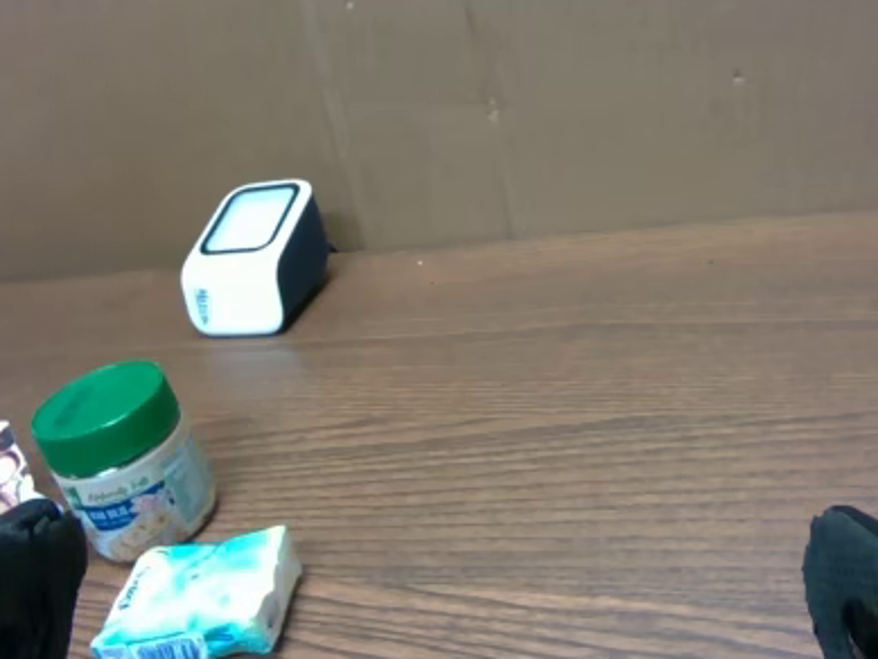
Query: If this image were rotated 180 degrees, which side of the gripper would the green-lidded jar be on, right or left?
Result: right
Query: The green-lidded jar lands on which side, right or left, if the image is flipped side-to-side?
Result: right
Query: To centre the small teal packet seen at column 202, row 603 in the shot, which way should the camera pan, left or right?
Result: left
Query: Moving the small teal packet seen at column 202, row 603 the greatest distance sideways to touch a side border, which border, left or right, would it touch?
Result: right
